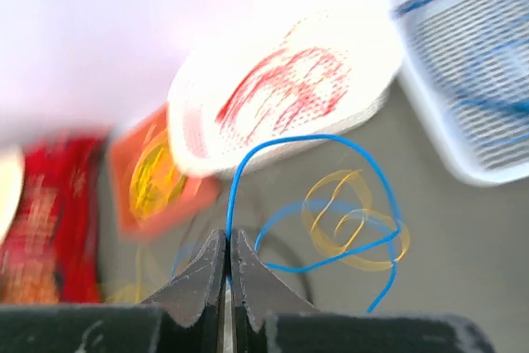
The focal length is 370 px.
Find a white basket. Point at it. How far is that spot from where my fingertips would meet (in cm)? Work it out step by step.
Where the fingertips would meet: at (229, 236), depth ≈ 14.9 cm
White basket: at (338, 16), depth ≈ 59.0 cm
Forward = object depth - fingertip depth = 59.0 - 14.9 = 44.1 cm
Right of the fingertips ≈ 16.7 cm
Down from the fingertips ≈ -29.9 cm
Straight-line distance = √(forward² + right² + down²) = √(44.1² + 16.7² + (-29.9)²) = 55.8 cm
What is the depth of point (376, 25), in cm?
50.0
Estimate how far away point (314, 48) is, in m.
0.626
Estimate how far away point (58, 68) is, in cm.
64.7
